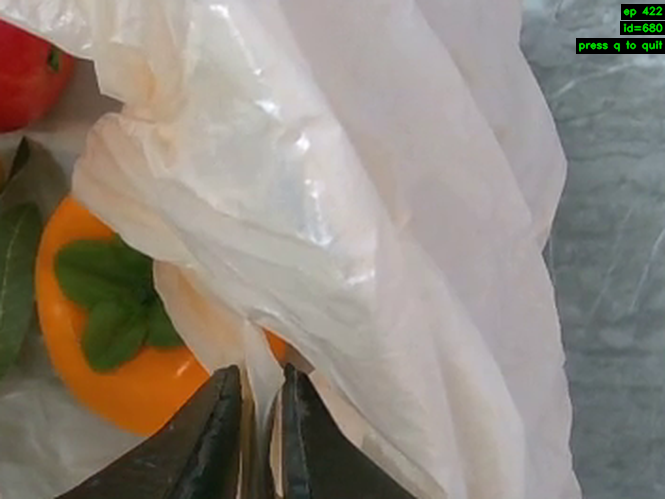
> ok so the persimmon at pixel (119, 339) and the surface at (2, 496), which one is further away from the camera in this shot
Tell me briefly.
The surface at (2, 496).
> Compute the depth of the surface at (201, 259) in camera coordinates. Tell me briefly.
Around 14.0 cm.
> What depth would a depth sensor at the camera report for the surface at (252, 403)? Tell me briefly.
It's roughly 13.8 cm from the lens.
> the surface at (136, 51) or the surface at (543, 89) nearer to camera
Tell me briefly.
That's the surface at (136, 51).
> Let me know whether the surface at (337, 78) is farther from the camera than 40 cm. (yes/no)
no
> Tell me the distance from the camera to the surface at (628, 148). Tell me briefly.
Maybe 24.1 cm.
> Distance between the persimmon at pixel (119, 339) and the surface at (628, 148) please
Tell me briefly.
It's about 16.7 cm.
